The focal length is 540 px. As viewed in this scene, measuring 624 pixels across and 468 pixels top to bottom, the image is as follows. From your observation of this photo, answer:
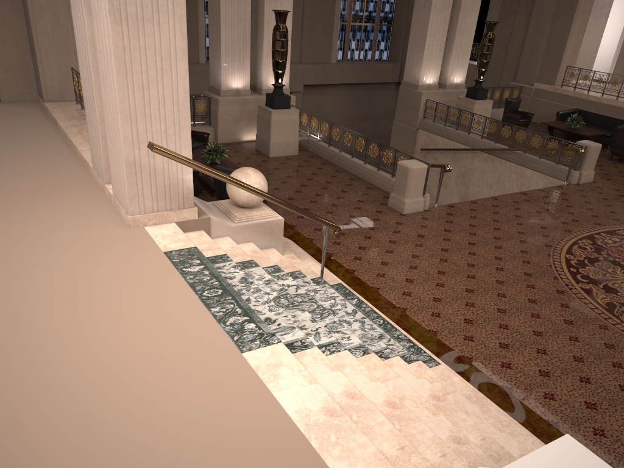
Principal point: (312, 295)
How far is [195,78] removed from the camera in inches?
700

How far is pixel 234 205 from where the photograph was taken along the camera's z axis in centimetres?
665

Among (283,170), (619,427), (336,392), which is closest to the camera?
(336,392)

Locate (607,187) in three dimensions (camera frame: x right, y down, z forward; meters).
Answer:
(6.28, -2.30, 11.42)

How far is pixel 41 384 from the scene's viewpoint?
3.43 metres

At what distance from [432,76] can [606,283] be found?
942 cm

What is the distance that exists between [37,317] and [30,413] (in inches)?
42.8

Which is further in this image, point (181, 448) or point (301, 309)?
point (301, 309)

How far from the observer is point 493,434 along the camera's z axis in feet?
14.1

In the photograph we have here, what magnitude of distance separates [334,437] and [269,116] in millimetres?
9275

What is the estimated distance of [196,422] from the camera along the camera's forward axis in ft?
10.6

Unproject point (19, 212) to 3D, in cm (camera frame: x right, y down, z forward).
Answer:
(-311, -88, 571)

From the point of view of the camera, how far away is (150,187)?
18.1 ft

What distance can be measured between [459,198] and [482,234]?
5.88 meters

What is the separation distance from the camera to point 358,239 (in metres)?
8.14

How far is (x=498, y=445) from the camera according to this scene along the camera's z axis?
397cm

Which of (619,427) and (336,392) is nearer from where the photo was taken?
(336,392)

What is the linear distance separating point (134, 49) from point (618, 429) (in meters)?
5.58

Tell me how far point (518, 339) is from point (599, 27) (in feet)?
65.0

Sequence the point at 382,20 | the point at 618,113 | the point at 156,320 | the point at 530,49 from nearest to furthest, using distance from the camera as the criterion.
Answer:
the point at 156,320 → the point at 618,113 → the point at 530,49 → the point at 382,20

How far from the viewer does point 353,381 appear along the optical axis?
4.10 m

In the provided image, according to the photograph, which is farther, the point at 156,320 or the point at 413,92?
the point at 413,92

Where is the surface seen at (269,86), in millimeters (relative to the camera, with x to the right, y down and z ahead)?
(-1000, -4872, 12491)
